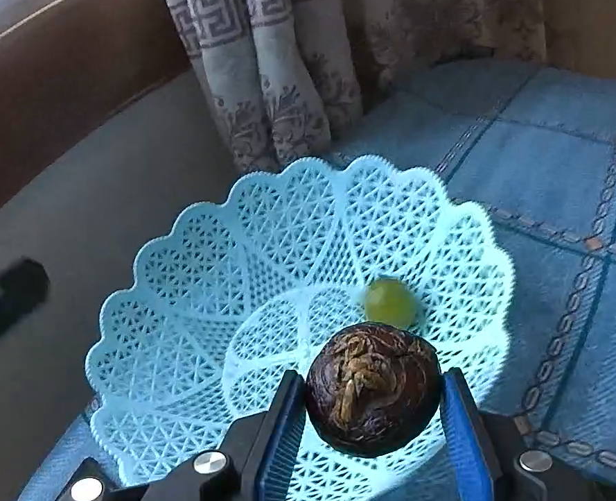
Q1. Nearer to camera: the point at 368,434, or the point at 140,55? Tell me briefly.
A1. The point at 368,434, it seems.

Q2. Nearer to camera: the point at 191,311, or the dark fruit at 373,395? Tell me briefly.
A2. The dark fruit at 373,395, it seems.

Q3. Nearer to camera: the point at 360,266, or the point at 89,491? Tell me briefly.
A3. The point at 89,491, it seems.

Q4. At what distance from the camera does the point at 82,152 appear? Round it. Tell me briefly.
A4. 31 centimeters.

Q5. Find out if the point at 491,123 is farther than 16 centimeters from the camera
Yes or no?
A5. yes

Q6. Find the real distance, not the image one, between the point at 82,152 and the dark fruit at 373,395. Round it. Tell me briefly.
A6. About 32 centimeters apart.

Q7. How far do you reckon the point at 89,491 is from the point at 140,55? Round it. Tell me briefly.
A7. Somewhere around 34 centimeters.

